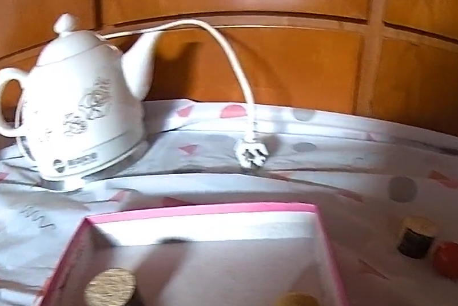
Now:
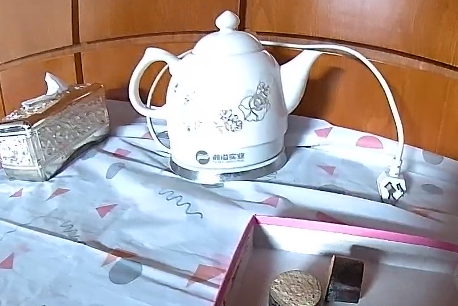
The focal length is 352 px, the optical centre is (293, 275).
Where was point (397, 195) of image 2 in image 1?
[259, 161]
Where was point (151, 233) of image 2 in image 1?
[13, 254]
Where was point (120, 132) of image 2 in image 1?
[3, 154]
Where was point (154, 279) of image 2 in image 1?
[8, 301]
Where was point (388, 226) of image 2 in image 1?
[241, 197]
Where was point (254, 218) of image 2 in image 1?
[86, 219]
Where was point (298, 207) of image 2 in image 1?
[145, 196]
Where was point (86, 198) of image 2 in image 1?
out of view
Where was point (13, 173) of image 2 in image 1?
out of view
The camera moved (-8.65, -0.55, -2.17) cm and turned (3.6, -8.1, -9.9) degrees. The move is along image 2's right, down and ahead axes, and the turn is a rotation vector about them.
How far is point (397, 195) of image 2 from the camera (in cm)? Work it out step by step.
In image 1: (259, 161)
Lens distortion: too large to triangulate
Depth by eye ≈ 39.3 cm
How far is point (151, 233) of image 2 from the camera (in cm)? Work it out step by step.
In image 1: (13, 254)
Lens distortion: too large to triangulate
Depth by eye ≈ 31.0 cm
